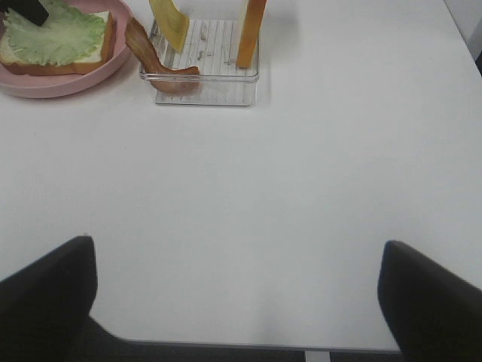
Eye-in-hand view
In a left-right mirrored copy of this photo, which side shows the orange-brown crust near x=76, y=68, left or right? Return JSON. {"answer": "right"}
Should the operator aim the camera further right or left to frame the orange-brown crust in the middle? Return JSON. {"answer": "left"}
